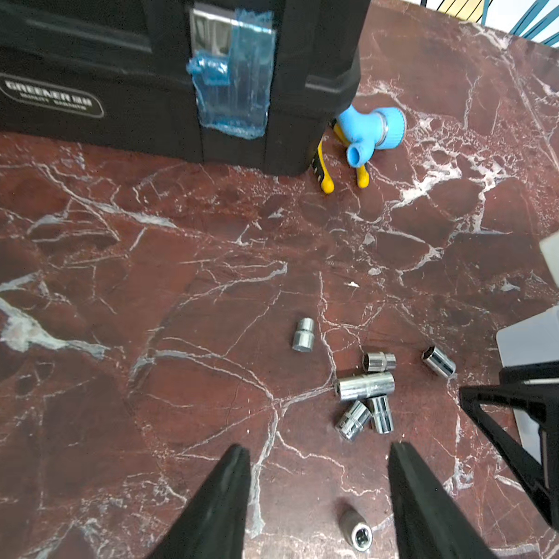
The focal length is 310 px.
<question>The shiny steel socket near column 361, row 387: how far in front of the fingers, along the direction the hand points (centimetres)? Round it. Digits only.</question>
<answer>12</answer>
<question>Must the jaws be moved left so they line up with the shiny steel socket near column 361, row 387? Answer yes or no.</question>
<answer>no</answer>
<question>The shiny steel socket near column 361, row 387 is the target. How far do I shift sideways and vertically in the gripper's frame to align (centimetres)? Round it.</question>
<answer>right: 3, down: 10</answer>
